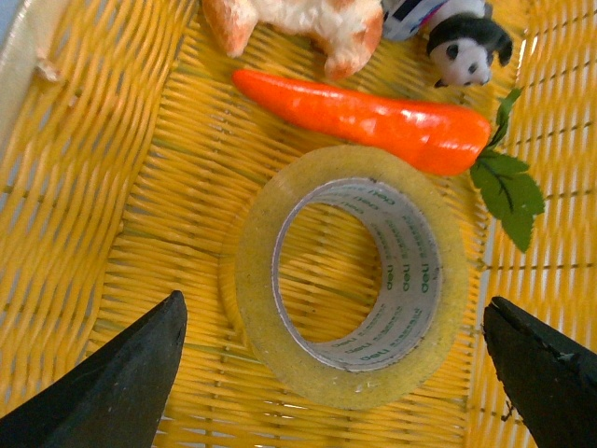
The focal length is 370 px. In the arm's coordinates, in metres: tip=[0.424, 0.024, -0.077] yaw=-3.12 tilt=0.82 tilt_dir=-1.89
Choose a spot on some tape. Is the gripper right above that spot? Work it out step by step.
Tape: pixel (250, 279)
Where the gripper would land: (281, 309)
Offset right in the picture ≈ -0.013 m
Offset up in the picture ≈ 0.011 m
Picture right, in the arm's axes = (cos(yaw), sin(yaw)) = (cos(-3.12), sin(-3.12)) = (-1.000, -0.022)
Picture up, in the arm's axes = (-sin(yaw), cos(yaw)) = (0.022, -1.000)
Move = offset right × picture right + offset up × picture up = -0.013 × (-1.000, -0.022) + 0.011 × (0.022, -1.000) = (0.013, -0.011) m
Goal = tip + move = (0.424, 0.024) + (0.013, -0.011) = (0.437, 0.013) m
Length of the move = √(0.013² + (-0.011)²) = 0.017 m
Lined up (within 0.02 m)? 0.017 < 0.02, so yes
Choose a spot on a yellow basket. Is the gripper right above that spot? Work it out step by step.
Yellow basket: pixel (92, 187)
Where the gripper would land: (281, 309)
Offset right in the picture ≈ -0.073 m
Offset up in the picture ≈ 0.048 m
Picture right, in the arm's axes = (cos(yaw), sin(yaw)) = (cos(-3.12), sin(-3.12)) = (-1.000, -0.022)
Picture up, in the arm's axes = (-sin(yaw), cos(yaw)) = (0.022, -1.000)
Move = offset right × picture right + offset up × picture up = -0.073 × (-1.000, -0.022) + 0.048 × (0.022, -1.000) = (0.074, -0.046) m
Goal = tip + move = (0.424, 0.024) + (0.074, -0.046) = (0.498, -0.022) m
Length of the move = √(0.074² + (-0.046)²) = 0.087 m
Lined up (within 0.02 m)? 0.087 ≥ 0.02, so no
